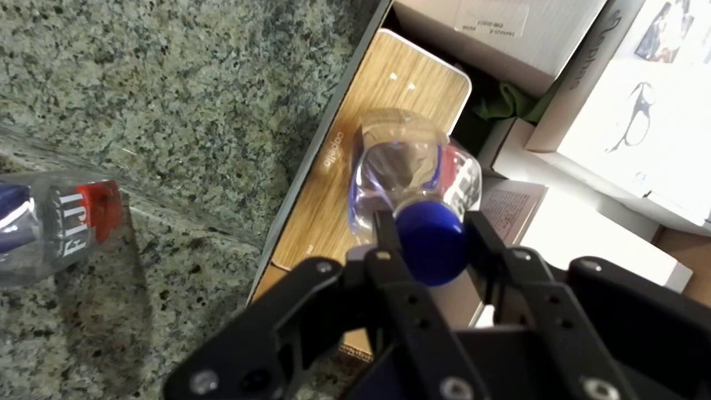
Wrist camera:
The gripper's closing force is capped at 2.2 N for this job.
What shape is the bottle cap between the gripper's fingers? Round
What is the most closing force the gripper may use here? The gripper may use at most 2.2 N of closing force.
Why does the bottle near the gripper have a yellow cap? Its cap is blue, not yellow.
Which lies at a shorter distance from the camera: the spot at pixel (x=231, y=234) or the spot at pixel (x=267, y=294)? The spot at pixel (x=267, y=294)
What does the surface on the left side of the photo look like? It is a speckled, granite-like countertop in grey-green tones.
How far does the camera sit from the spot at pixel (x=48, y=62)? 42.4 cm
